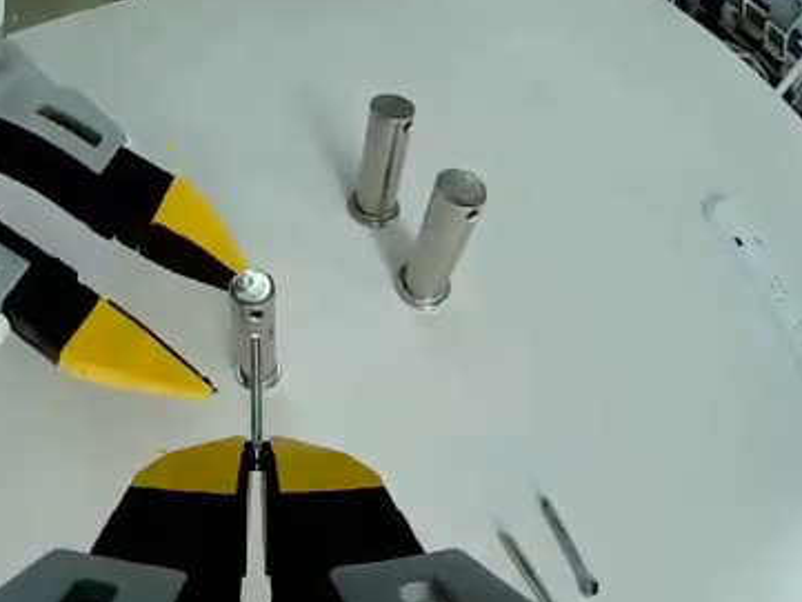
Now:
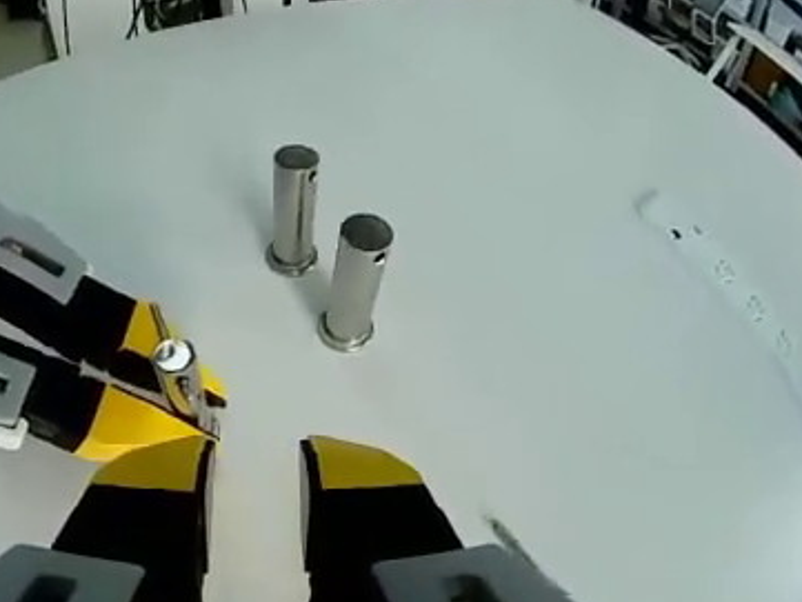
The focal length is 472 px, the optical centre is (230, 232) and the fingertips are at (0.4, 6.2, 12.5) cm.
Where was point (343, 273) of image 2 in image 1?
[432, 227]
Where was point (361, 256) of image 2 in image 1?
[454, 211]
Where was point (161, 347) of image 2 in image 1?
[240, 276]
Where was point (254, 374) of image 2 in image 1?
[329, 321]
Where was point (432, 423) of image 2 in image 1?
[497, 392]
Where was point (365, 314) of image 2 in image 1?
[445, 273]
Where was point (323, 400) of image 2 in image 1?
[395, 357]
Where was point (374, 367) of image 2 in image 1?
[449, 329]
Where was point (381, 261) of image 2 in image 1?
[472, 218]
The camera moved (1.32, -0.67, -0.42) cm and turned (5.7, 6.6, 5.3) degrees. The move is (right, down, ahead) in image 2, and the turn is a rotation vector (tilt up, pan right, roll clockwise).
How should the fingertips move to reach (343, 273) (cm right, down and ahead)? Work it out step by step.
Same point in image 1: (432, 227)
Lens distortion: too large to triangulate
Estimated depth ~ 17.4 cm
Right of the camera ~ 4.3 cm
Down from the camera ~ 1.6 cm
From the fingertips = (right, down, depth) - fingertips = (4.3, 1.6, 17.4) - (0.4, 6.2, 12.5) = (3.9, -4.6, 4.9) cm
Would closing now pinch that exact spot? no
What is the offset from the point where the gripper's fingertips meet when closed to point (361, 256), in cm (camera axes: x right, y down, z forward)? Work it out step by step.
Same point in image 1: (454, 211)
Lens distortion: too large to triangulate
Estimated depth ~ 16.3 cm
Right of the camera = (x - centre x) * depth / focal length = (361 - 230) * 16.3 / 472 = 4.5 cm
Down from the camera = (y - centre y) * depth / focal length = (256 - 232) * 16.3 / 472 = 0.8 cm
From the fingertips = (right, down, depth) - fingertips = (4.5, 0.8, 16.3) - (0.4, 6.2, 12.5) = (4.1, -5.4, 3.8) cm
Would closing now pinch that exact spot? no
